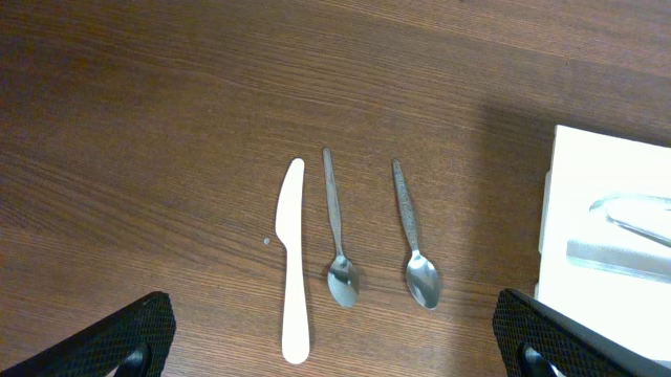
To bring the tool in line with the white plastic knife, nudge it left.
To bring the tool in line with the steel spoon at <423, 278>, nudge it right.
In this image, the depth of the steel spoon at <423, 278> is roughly 29.7 centimetres.
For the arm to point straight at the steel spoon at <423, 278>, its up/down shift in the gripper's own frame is 12.8 centimetres down.
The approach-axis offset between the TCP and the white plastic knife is 19.9 centimetres.
